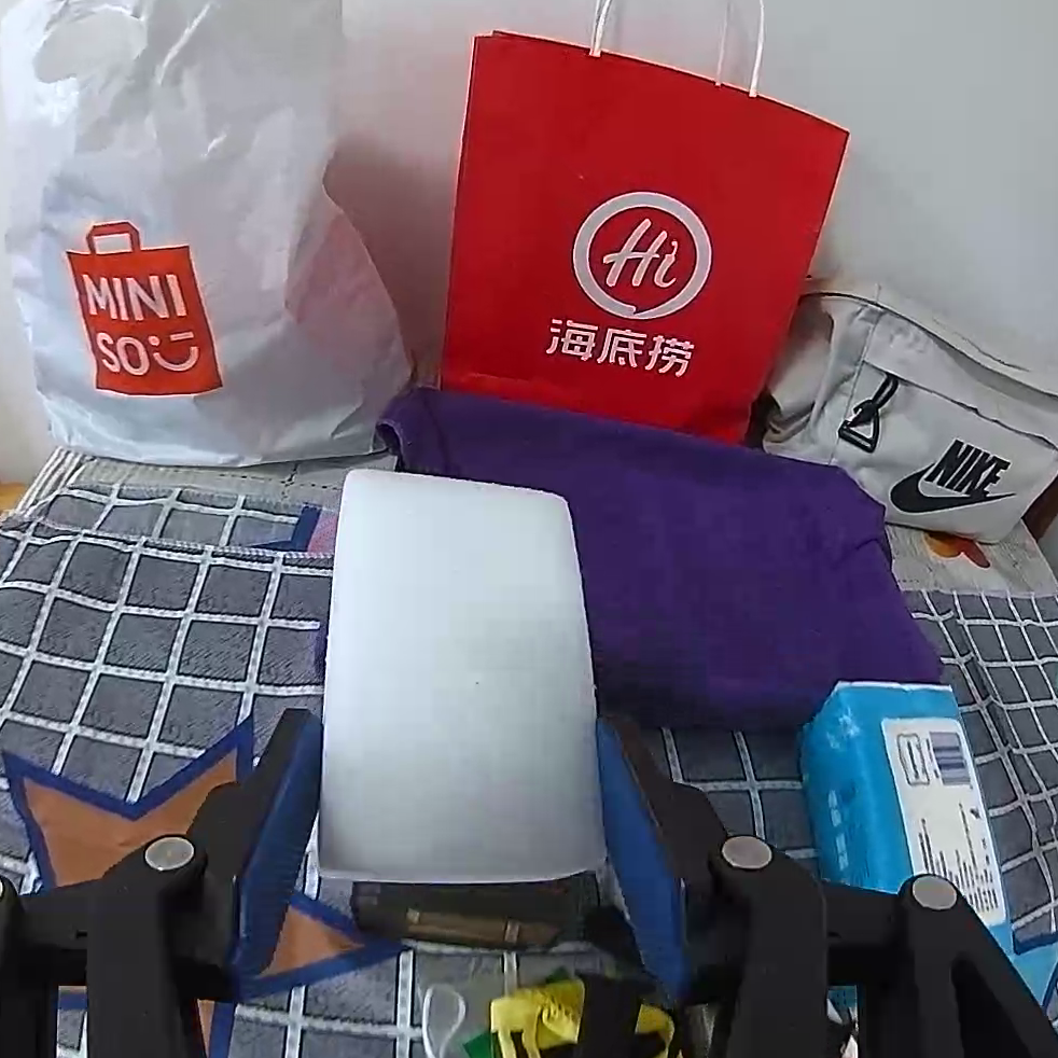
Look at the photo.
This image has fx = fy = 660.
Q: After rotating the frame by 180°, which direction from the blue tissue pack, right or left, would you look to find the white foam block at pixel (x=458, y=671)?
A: Right
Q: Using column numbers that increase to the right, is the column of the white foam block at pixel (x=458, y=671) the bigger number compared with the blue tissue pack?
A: No
